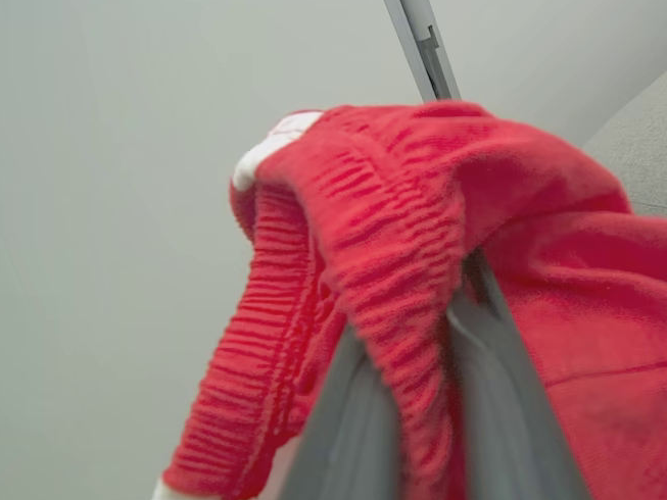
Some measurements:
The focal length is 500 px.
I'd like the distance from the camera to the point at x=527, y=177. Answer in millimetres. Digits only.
95
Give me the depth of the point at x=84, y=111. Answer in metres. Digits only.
0.542
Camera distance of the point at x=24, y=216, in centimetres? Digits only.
54.2
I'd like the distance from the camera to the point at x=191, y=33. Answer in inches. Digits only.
22.3
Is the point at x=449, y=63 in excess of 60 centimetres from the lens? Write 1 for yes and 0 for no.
1
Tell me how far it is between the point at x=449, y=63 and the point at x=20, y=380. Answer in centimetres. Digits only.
66.2
